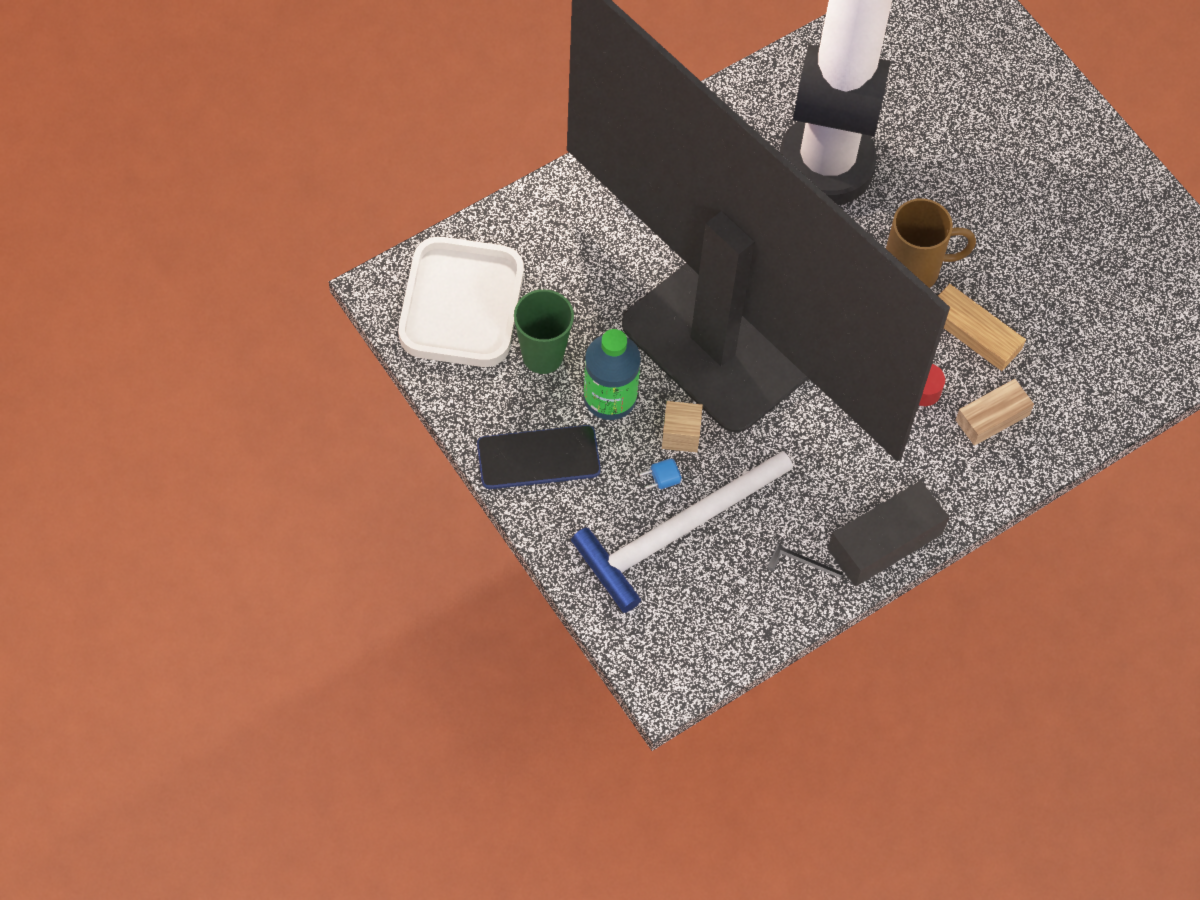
Q1. How far apart, point to point, are the tray at pixel (461, 301) and the block at pixel (888, 533)?
A1. 61 centimetres

Q2. Let me know the depth of the cube at pixel (682, 426).
A2. 296 centimetres

Q3. Note to self: check how much farther the spot at (40, 229) is from the camera than the monitor at pixel (745, 247).
A3. 123 centimetres

